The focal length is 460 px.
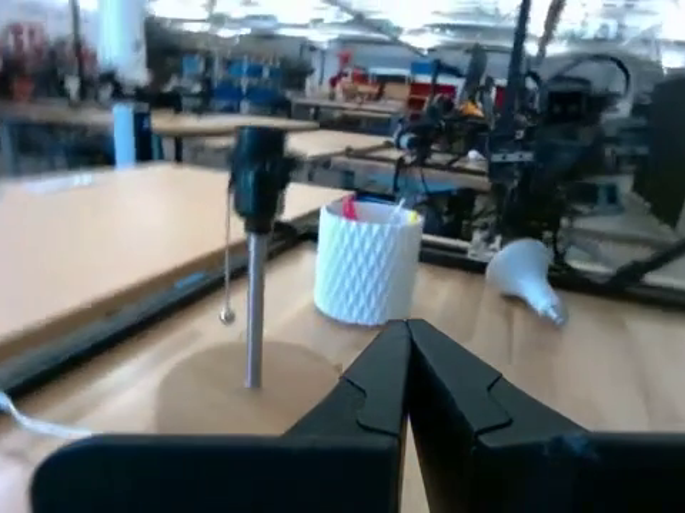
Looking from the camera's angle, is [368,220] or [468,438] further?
[368,220]

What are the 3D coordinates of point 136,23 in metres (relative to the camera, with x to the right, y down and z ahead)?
(-1.719, -1.953, 3.954)

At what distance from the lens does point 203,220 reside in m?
0.976

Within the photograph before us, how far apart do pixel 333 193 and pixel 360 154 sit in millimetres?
1161

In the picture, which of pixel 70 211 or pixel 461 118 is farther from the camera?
pixel 461 118

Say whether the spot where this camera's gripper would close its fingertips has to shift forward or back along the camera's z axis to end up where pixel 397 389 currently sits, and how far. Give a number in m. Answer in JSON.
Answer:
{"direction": "back", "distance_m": 0.040}

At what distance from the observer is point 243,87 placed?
187.91 inches

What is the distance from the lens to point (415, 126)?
2.214m

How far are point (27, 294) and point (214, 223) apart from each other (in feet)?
1.353

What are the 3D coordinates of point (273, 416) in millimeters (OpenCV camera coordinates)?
(-47, 111, 321)

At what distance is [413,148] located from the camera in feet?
7.183

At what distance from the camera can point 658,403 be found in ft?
1.368

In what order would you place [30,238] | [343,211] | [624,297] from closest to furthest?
[343,211] → [624,297] → [30,238]

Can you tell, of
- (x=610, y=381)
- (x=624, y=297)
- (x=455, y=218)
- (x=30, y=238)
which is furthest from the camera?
(x=455, y=218)

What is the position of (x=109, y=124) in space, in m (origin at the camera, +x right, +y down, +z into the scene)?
(-1.255, -0.712, 2.559)

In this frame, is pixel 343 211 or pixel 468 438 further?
pixel 343 211

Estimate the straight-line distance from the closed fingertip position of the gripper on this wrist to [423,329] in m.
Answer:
0.012

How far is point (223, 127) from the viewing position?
9.246 ft

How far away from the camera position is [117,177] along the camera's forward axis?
1.331 meters

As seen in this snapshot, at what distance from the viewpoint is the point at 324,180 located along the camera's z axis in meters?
2.547

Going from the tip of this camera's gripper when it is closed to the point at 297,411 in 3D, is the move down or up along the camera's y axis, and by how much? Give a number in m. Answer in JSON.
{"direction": "down", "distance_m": 0.089}

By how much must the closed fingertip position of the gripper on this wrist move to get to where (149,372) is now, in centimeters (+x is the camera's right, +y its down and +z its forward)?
(-18.7, 8.3, 30.8)

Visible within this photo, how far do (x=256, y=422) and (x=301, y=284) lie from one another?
328 mm

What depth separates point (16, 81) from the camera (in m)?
3.216

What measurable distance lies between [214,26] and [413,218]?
5140mm

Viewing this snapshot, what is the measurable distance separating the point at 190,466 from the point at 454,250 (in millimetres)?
773

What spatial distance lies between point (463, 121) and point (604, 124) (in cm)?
227.8
